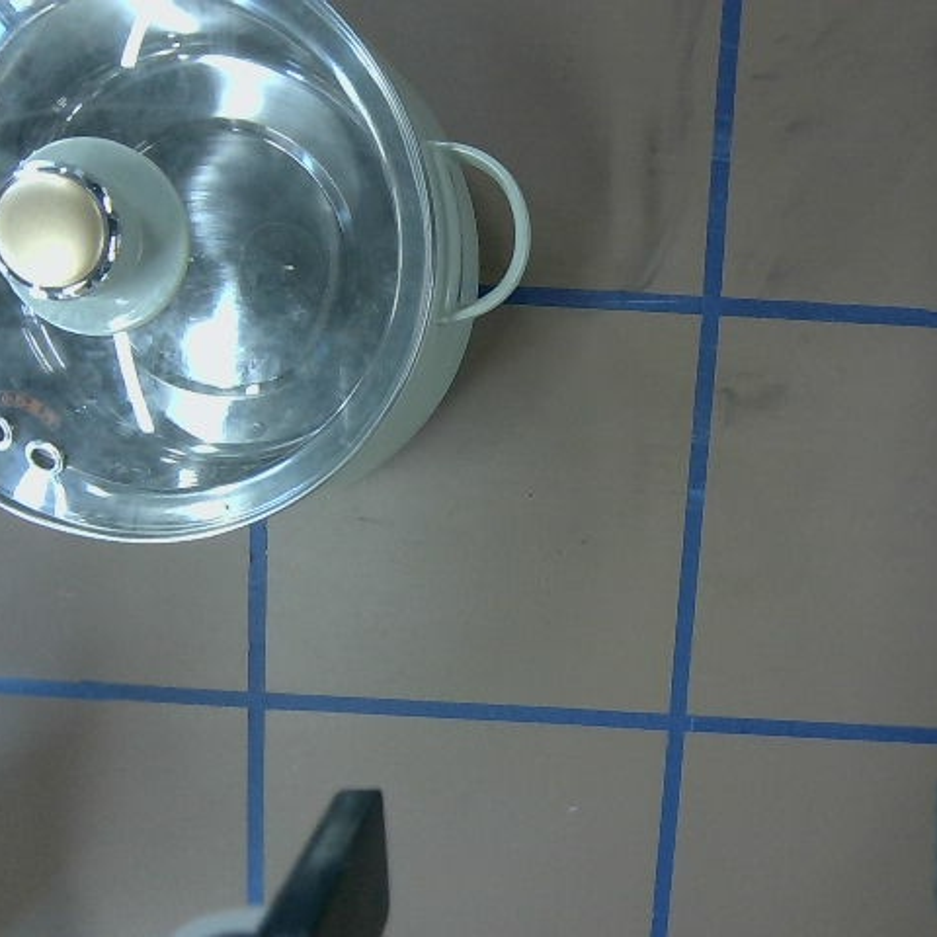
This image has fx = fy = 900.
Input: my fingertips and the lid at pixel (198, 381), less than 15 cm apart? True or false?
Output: false
